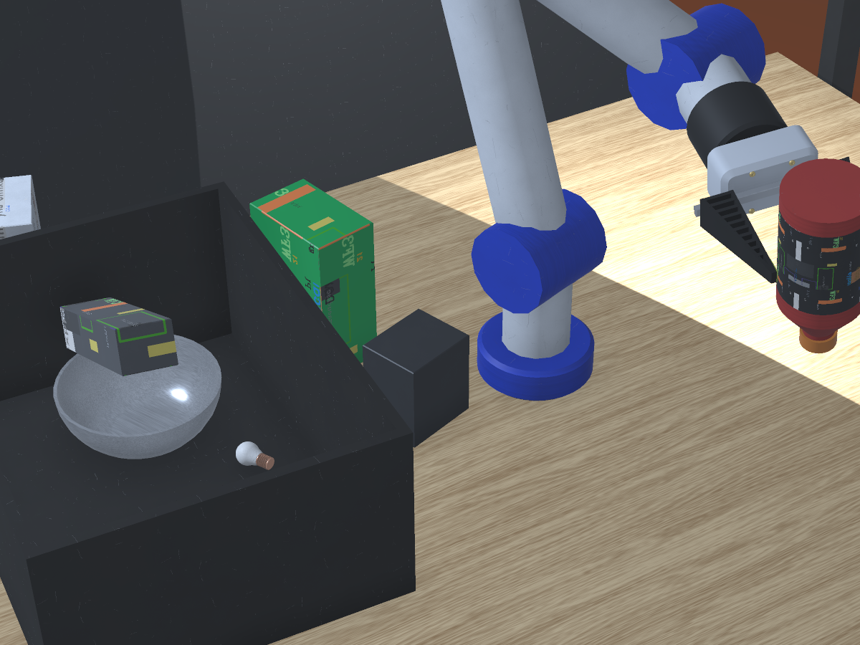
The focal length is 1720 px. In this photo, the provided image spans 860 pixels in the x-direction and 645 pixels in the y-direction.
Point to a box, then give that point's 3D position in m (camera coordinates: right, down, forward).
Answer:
(421, 371), at (-0.007, 0.043, 1.506)

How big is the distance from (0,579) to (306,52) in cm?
89.6

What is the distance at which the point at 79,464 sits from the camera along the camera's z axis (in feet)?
5.022

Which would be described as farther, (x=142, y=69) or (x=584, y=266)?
(x=142, y=69)

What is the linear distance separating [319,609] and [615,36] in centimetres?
54.1

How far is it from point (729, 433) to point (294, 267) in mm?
424

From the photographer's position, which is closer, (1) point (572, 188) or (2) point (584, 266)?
(2) point (584, 266)

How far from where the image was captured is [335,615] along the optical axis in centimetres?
137.9

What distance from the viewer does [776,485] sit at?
150.6cm

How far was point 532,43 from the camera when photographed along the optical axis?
2.282 meters

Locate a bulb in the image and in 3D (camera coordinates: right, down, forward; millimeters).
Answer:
(253, 456), at (-155, 118, 1513)

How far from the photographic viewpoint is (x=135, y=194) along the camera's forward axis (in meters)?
2.086

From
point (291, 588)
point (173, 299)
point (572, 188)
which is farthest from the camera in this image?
point (572, 188)

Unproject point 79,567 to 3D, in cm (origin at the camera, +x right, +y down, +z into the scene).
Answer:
(-25.0, 17.4, 122.6)

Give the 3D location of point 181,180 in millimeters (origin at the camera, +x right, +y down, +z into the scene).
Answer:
(-304, -174, 2109)

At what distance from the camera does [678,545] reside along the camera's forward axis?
4.747ft

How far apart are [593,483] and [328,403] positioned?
247 millimetres

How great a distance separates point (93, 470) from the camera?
152.4 centimetres

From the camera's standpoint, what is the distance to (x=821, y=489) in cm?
150.1
